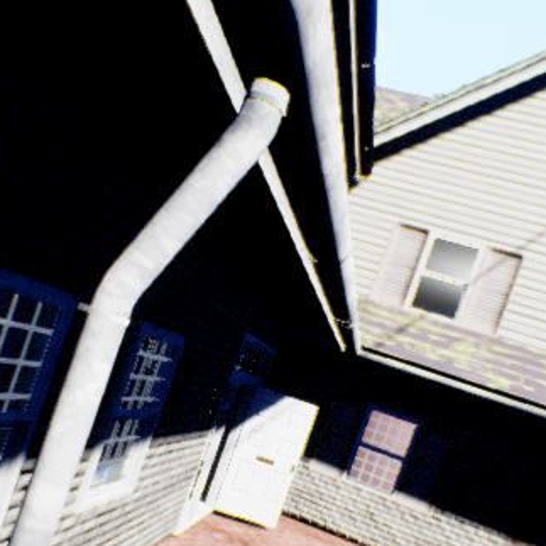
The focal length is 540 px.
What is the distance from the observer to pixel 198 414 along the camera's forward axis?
636 cm

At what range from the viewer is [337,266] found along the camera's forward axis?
3.36 meters

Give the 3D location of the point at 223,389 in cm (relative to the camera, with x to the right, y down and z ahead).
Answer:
(-68, 162, 715)

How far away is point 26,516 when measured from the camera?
1352 mm

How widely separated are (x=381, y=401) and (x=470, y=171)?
15.4 ft

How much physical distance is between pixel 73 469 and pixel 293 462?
313 inches

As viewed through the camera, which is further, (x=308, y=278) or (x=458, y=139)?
(x=458, y=139)

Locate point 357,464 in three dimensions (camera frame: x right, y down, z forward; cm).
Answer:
(222, 511, 1380)

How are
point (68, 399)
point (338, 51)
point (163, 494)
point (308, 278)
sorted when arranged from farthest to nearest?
point (338, 51) → point (163, 494) → point (308, 278) → point (68, 399)

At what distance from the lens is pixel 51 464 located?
4.52 feet

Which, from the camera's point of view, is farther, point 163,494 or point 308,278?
point 163,494

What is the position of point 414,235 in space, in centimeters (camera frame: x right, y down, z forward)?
(269, -59, 1095)

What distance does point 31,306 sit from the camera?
336 cm

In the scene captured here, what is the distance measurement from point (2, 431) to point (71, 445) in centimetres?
204

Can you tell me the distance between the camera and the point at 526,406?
336 inches

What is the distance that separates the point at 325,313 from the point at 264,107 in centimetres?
408

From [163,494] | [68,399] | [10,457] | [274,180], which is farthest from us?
[163,494]

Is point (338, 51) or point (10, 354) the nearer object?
point (10, 354)

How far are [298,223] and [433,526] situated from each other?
350 inches

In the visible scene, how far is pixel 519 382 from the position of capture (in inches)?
358

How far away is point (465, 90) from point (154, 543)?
9.50 metres

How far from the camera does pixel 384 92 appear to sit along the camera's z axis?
17.1 m

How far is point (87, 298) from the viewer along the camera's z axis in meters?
3.37
